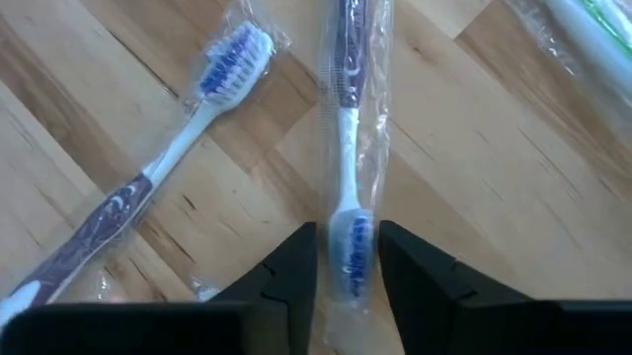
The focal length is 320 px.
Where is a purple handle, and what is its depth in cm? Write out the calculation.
Position in the image: (352, 35)
Opposite edges: (335, 54), (366, 54)
Size in pixels = 366 - 335 = 31 px
Physical size ≈ 1.1 cm
Distance from the camera = focal length × physical size / size in pixels = 320 × 1.1 / 31 = 11.4 cm
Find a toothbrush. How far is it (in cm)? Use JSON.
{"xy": [238, 57], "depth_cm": 10.7}
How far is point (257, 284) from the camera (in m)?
0.063
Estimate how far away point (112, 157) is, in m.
0.119
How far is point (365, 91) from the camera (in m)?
0.114
